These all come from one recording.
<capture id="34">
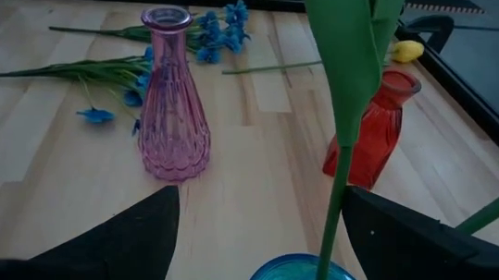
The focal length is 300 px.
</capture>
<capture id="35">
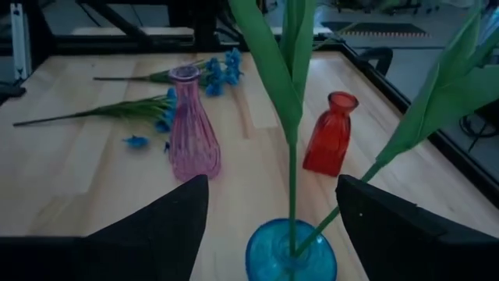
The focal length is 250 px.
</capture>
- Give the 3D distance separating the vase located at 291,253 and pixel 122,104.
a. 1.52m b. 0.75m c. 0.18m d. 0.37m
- d
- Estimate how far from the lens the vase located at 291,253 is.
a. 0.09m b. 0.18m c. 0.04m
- b
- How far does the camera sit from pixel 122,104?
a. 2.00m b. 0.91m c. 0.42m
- c
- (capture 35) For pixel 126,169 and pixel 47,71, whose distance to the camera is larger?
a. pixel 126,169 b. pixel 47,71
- b
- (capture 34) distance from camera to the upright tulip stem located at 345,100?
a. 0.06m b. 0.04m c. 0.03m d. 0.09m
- d
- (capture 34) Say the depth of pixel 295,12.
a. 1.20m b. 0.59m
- b
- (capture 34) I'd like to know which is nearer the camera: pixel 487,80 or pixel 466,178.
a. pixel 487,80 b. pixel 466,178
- b
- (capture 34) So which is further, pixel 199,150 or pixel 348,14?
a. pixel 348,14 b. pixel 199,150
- b
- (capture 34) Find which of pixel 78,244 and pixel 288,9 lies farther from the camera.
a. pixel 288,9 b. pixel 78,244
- a
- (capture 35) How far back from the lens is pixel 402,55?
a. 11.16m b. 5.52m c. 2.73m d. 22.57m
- c
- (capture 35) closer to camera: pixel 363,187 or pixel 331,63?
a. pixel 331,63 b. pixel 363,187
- b
